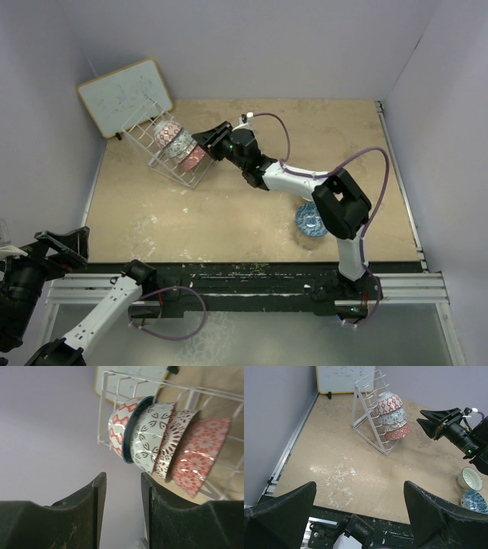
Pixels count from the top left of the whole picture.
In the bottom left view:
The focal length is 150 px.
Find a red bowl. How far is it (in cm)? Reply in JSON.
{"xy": [202, 455], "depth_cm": 16.0}
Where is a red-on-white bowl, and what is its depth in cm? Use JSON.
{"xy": [123, 427], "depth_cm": 20.8}
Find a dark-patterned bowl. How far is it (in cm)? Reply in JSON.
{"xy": [176, 444], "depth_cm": 17.3}
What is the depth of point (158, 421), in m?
0.187
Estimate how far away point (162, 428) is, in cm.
18.3
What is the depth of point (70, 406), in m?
0.539
